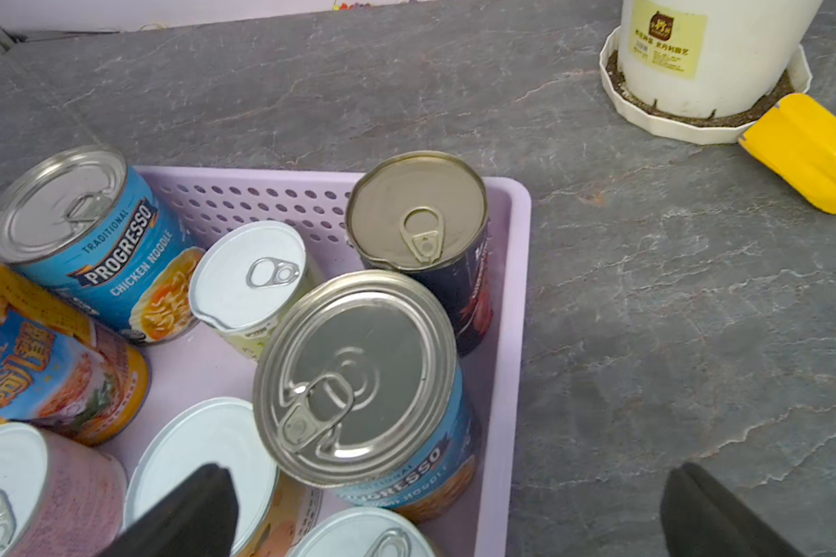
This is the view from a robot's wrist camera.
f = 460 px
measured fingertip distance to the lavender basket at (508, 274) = 15 cm
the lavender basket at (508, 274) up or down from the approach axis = down
